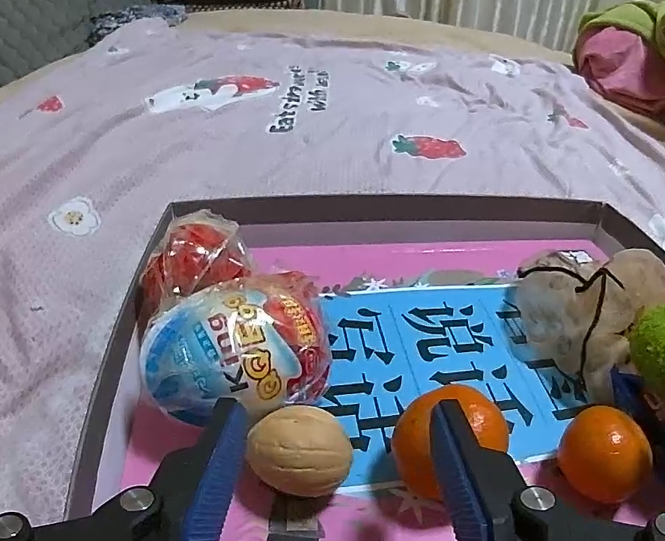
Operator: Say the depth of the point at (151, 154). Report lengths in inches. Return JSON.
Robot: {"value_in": 14.4}
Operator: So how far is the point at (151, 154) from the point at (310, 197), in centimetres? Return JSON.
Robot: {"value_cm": 17.7}
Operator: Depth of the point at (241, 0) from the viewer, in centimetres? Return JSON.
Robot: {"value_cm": 158.3}
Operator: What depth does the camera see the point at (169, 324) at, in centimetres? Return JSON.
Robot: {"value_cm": 14.9}
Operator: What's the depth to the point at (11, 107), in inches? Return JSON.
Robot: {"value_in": 19.0}
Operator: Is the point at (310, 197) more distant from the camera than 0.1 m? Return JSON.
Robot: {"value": true}
